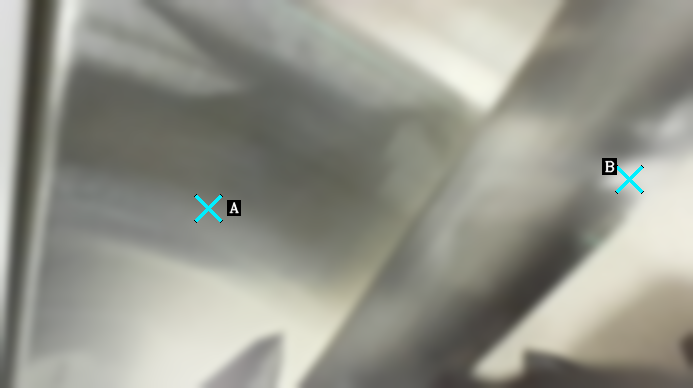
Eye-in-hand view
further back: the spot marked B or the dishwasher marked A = the dishwasher marked A
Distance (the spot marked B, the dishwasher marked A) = 18.4 centimeters
